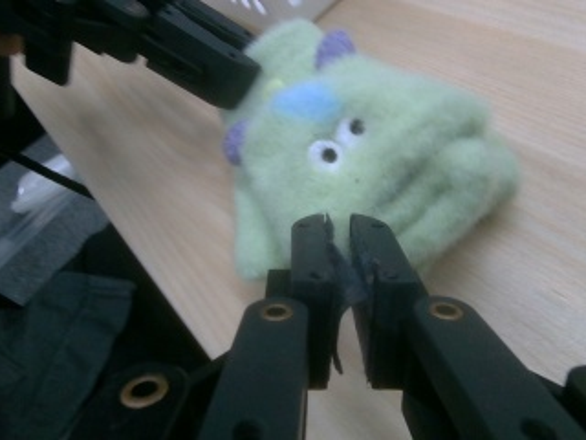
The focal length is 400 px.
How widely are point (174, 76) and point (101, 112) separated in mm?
133

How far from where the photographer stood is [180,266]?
0.178 meters

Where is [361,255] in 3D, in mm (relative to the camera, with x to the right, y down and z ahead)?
(15, 8, 85)

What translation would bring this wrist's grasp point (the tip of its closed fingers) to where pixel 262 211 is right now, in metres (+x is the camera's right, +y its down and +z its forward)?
(-0.020, -0.009, 0.013)

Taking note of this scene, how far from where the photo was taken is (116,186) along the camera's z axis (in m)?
0.221

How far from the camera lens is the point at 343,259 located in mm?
91

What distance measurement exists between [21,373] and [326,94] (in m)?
0.269

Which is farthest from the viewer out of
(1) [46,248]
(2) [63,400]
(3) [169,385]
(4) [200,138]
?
(1) [46,248]

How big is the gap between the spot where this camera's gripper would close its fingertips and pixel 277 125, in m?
0.046

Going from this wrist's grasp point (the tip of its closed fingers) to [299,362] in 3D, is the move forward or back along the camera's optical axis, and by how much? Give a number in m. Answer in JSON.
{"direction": "back", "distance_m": 0.056}

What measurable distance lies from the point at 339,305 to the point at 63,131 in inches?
10.16

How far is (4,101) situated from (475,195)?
0.215 meters

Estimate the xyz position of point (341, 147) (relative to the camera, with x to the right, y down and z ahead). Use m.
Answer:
(0.013, -0.020, 0.109)

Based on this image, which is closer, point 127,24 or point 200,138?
point 127,24

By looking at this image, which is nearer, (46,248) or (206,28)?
(206,28)

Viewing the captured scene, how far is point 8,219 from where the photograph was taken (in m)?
1.323

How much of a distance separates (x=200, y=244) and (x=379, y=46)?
133mm

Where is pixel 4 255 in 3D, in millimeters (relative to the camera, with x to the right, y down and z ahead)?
(-893, 111, 1240)

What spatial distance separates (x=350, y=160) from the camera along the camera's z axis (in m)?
0.106

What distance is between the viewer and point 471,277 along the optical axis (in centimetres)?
13.3

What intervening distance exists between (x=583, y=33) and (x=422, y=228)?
0.439 feet

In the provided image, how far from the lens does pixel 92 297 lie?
278mm

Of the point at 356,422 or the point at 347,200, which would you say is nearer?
the point at 347,200

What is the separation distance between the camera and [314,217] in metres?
0.097

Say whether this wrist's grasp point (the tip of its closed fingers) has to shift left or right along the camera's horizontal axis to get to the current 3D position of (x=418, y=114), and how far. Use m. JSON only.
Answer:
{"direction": "right", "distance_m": 0.025}

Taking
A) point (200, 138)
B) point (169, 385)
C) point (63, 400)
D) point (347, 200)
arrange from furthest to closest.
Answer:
point (63, 400) → point (200, 138) → point (347, 200) → point (169, 385)

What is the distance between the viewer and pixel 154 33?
0.476ft
